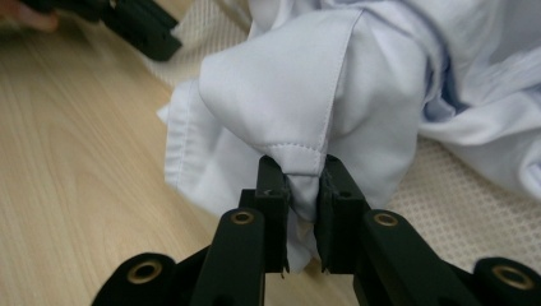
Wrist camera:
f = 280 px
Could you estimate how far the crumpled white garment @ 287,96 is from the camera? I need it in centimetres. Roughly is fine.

9 cm.

